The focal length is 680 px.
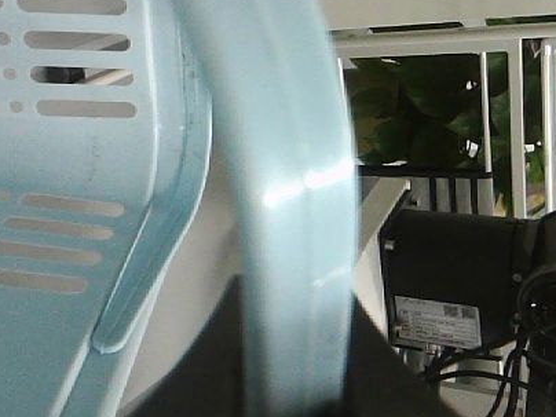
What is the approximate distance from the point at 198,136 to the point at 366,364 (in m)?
0.263

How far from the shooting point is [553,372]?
1.587 ft

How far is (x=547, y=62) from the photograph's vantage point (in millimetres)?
1081

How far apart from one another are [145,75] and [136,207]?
0.212ft

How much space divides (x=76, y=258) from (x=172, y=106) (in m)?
0.080

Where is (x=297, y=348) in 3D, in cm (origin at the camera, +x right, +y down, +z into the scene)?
(0.2, 1.5, 7.6)

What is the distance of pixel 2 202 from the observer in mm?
311

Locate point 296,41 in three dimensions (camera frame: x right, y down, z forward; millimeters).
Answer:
(2, -18, 72)

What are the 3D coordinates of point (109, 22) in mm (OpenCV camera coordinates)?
(-69, -76, 273)

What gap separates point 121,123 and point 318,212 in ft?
0.805

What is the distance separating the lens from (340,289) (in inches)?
3.03

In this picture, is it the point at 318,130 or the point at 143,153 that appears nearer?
the point at 318,130

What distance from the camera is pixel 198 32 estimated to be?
0.231ft

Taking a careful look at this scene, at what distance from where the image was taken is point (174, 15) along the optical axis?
29.8 cm

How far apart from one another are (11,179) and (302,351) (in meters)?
0.270

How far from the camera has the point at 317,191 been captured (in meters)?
0.073

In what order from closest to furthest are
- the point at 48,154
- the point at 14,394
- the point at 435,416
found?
the point at 435,416 → the point at 14,394 → the point at 48,154

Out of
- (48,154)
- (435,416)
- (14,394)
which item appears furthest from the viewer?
(48,154)

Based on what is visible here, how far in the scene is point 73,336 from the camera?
0.859ft

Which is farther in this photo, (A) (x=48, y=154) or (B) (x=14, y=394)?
(A) (x=48, y=154)

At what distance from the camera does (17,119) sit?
30.0 cm

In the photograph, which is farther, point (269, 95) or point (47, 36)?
point (47, 36)
